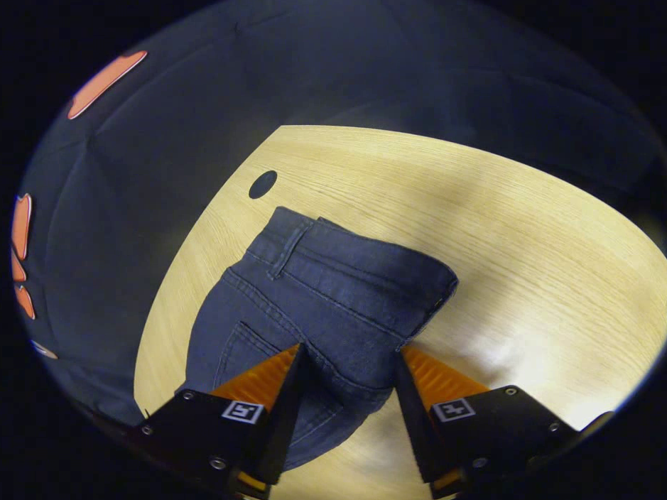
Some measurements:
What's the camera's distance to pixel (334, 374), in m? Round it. 0.13 m
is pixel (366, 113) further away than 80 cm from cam No
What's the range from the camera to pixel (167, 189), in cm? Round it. 31 cm
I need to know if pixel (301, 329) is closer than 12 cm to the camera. No
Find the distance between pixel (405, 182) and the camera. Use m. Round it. 0.20 m
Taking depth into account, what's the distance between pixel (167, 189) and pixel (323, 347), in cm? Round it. 38 cm
